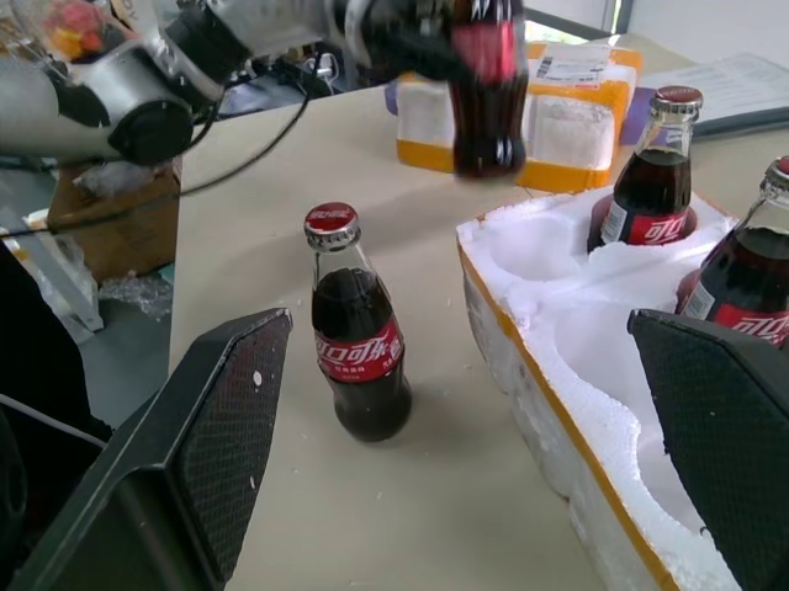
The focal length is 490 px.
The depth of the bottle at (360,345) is 28 cm.
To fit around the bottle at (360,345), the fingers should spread 5 cm.
